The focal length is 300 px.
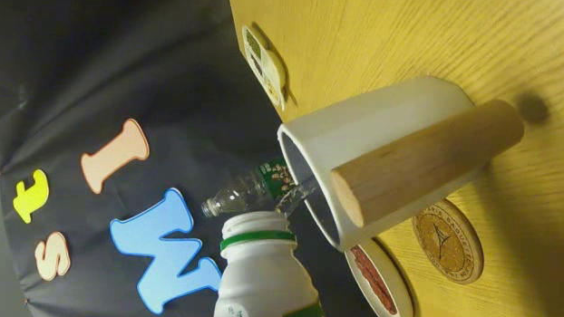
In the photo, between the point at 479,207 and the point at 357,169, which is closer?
the point at 357,169

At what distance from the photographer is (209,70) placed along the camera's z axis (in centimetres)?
98.5

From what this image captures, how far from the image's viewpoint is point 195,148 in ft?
2.96

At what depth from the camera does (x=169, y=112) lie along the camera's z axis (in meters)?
0.95

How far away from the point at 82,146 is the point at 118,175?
10.17 inches

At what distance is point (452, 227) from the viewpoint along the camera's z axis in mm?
167

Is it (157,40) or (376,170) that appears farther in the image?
(157,40)

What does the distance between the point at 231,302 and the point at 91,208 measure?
3.379ft

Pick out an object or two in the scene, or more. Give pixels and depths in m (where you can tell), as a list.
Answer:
- cup (370,148)
- white lid-like disc (382,286)
- wooden tabletop (510,11)
- round brown coaster (447,240): 0.177 m

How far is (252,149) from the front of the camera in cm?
88.5

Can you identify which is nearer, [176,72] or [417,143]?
[417,143]

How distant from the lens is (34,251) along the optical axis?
2.866 ft

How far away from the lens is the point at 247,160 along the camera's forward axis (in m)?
0.88

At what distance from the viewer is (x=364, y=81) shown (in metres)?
0.22

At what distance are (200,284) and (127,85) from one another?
846 mm

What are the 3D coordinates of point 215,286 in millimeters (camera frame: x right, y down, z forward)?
(-193, 410, 752)

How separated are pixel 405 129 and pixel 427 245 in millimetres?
152

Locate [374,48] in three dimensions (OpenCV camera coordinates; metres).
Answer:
(0.061, -0.088, 0.183)
